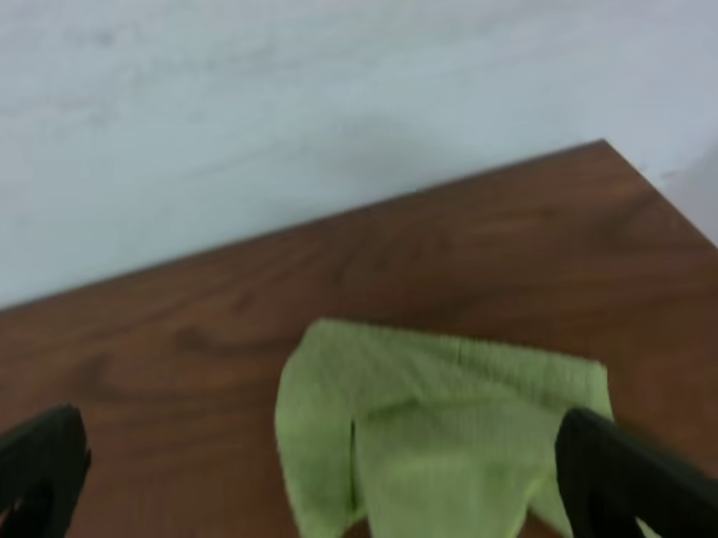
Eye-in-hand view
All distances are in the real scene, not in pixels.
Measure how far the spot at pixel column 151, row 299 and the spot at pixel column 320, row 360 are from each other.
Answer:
Looks like 14.5 centimeters.
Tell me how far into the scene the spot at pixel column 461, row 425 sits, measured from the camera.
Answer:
Its depth is about 25.4 centimeters.
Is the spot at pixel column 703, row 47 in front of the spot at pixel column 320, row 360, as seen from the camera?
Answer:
no
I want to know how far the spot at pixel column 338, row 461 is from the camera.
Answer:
About 27.1 centimeters.
